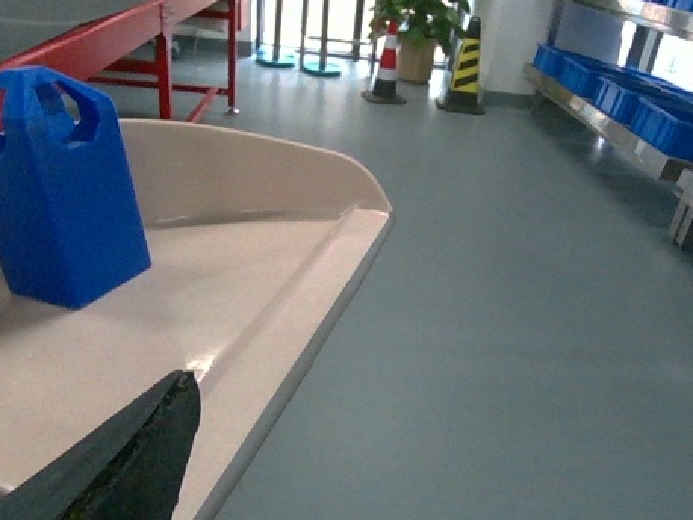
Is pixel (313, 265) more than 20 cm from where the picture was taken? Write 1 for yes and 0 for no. 1
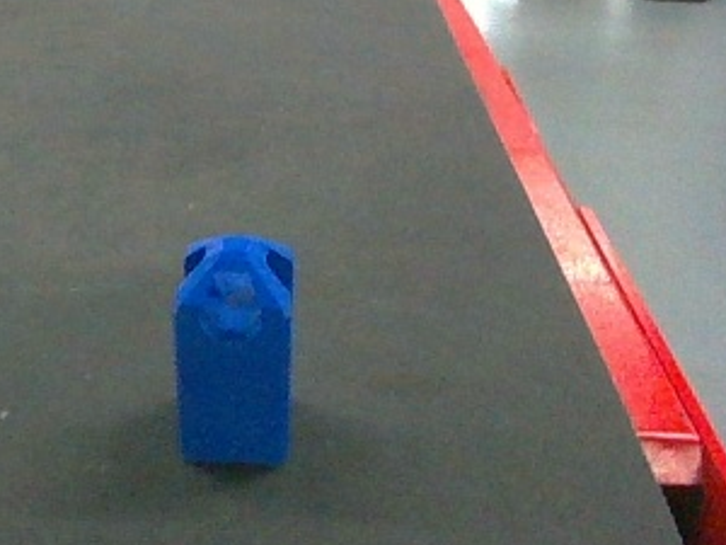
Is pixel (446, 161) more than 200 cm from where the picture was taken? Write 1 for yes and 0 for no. 0
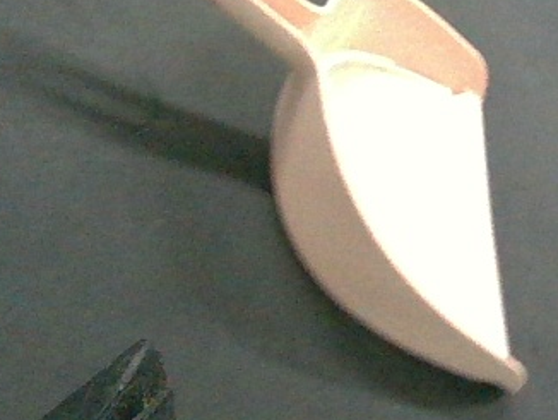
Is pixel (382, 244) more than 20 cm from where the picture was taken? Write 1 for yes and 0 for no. 1
